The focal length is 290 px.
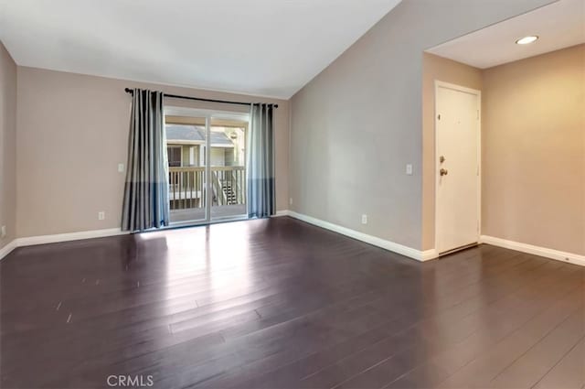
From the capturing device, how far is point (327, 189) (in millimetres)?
4891

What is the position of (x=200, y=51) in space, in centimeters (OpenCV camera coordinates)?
(-123, -191, 388)

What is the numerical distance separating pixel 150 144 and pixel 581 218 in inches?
223

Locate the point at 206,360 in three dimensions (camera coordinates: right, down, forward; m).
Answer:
(-0.49, 0.94, 1.64)

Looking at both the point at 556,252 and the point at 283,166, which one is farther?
the point at 283,166

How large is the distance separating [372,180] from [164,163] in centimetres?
333

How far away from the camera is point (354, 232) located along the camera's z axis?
4297 millimetres

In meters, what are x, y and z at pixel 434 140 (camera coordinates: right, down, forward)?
(1.63, -0.62, 3.33)

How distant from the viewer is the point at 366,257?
344 cm

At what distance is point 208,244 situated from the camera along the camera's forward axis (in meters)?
4.01

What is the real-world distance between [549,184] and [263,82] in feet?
14.1

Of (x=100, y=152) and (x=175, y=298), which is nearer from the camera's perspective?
(x=175, y=298)

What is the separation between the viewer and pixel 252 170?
18.5ft

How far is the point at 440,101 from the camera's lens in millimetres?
3371

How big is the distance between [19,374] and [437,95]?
13.6 ft

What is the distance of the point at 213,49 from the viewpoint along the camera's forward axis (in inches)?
153

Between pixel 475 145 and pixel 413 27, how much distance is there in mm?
1710

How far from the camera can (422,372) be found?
1527 millimetres

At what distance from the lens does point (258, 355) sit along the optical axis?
1.68 meters

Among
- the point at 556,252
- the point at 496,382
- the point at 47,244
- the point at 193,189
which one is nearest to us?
the point at 496,382

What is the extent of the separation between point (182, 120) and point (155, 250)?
2492 millimetres

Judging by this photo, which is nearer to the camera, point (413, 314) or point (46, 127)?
point (413, 314)

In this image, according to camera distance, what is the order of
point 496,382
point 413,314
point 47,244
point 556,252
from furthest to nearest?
point 47,244 → point 556,252 → point 413,314 → point 496,382
